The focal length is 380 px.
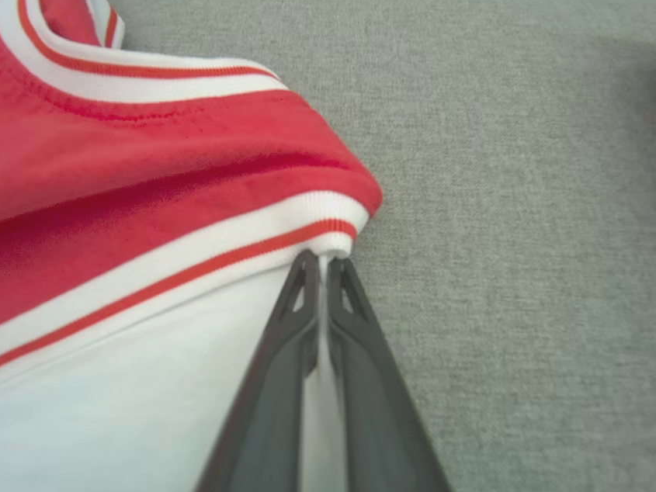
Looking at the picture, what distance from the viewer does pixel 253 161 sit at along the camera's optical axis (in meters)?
0.112

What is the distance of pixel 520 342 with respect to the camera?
0.350ft

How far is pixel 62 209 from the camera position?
106mm

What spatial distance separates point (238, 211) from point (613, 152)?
13.5 centimetres

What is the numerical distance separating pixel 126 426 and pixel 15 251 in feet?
0.196

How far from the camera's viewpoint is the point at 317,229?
108 millimetres

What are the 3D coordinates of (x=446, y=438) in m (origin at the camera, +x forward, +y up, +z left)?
(0.095, -0.046, -0.028)

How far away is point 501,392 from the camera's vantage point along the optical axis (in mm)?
100

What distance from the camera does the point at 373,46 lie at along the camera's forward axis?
0.166 m

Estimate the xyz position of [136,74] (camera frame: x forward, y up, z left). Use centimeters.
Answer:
(11.8, 5.6, 6.2)

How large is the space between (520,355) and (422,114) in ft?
0.295

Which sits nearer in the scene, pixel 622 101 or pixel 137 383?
pixel 137 383

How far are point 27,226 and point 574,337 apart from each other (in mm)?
155

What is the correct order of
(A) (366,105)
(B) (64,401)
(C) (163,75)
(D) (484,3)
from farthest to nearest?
(D) (484,3), (A) (366,105), (C) (163,75), (B) (64,401)

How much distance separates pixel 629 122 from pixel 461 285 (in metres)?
0.105

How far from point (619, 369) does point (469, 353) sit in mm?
40

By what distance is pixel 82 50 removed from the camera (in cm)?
11.9

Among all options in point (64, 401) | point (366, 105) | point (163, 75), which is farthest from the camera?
point (366, 105)

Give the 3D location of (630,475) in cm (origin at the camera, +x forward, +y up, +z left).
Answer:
(9.4, -5.5, -7.2)

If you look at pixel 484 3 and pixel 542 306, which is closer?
pixel 542 306

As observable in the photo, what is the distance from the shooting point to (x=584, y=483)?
0.093 meters

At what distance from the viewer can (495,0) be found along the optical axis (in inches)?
7.68

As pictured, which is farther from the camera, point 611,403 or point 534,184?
point 534,184
